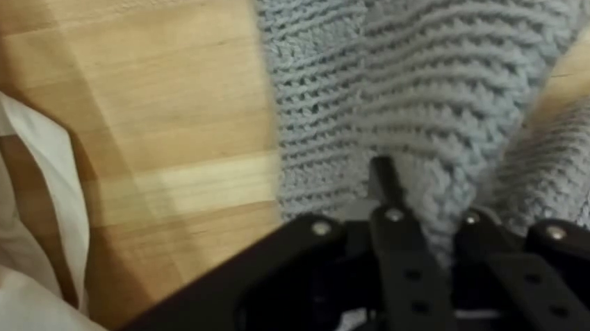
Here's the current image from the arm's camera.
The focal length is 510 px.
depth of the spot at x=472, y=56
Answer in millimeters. 141 mm
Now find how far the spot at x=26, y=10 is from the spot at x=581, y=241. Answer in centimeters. 25.5 cm
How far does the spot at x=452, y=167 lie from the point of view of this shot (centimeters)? 13.5 cm
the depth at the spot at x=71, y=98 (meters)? 0.261 m
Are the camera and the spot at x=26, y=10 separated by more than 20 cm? Yep
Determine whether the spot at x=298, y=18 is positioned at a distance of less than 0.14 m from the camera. Nope
